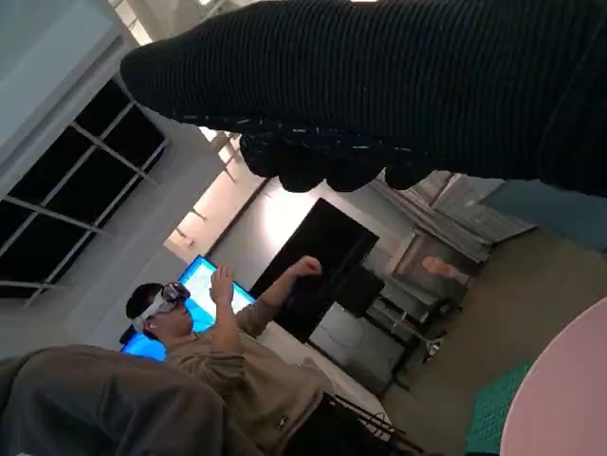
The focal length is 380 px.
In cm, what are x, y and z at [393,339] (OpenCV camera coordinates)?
(83.0, 103.4, 349.1)

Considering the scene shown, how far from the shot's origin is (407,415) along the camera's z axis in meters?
2.805

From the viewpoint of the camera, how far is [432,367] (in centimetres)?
296.4

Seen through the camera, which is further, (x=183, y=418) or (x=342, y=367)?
(x=342, y=367)

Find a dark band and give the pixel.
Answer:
[379, 85]

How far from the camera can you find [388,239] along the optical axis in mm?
3744

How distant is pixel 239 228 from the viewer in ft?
12.691

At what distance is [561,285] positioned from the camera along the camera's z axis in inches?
79.86

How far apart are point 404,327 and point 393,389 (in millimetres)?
563

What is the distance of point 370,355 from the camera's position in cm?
348.9

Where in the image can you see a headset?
[172,295]

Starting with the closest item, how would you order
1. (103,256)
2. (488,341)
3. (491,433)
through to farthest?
(491,433) → (488,341) → (103,256)

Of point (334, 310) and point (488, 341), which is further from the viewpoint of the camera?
point (334, 310)

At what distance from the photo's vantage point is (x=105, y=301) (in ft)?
10.555

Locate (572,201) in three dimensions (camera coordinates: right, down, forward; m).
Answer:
(0.665, -0.061, 0.936)

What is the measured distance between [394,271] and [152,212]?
2254 mm

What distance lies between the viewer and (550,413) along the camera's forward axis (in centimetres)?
28.1

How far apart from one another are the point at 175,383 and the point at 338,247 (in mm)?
3122

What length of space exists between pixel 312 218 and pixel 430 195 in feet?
3.765
